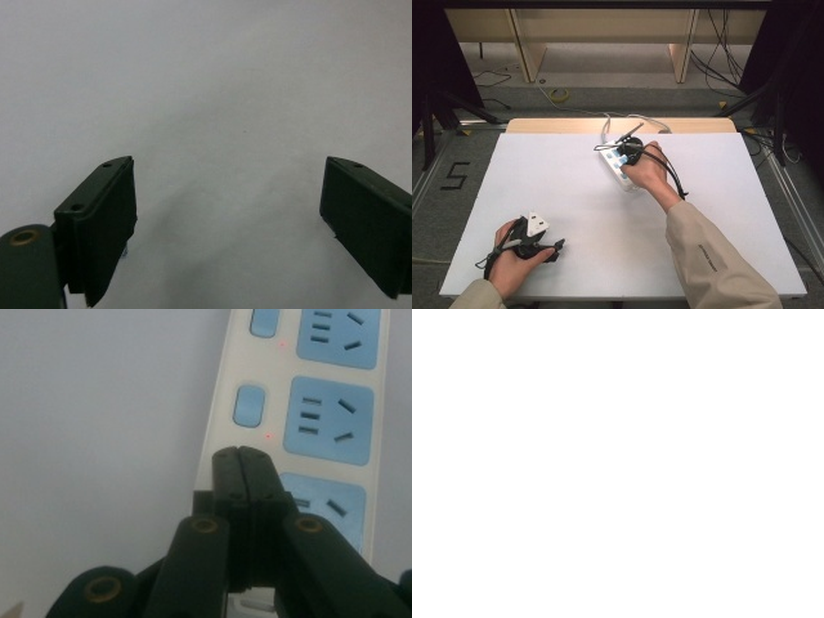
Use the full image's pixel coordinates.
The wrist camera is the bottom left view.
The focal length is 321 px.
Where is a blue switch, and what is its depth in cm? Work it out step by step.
Location: (247, 406)
Edge pixels: (246, 426), (252, 386)
Apparent size = √((252 - 246)² + (426 - 386)²) = 40 px
True size ≈ 1.8 cm
Depth = focal length · true size / apparent size = 321 · 1.8 / 40 = 14.4 cm
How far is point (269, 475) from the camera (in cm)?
8.9
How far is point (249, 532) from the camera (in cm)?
7.9
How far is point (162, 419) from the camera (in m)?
0.165
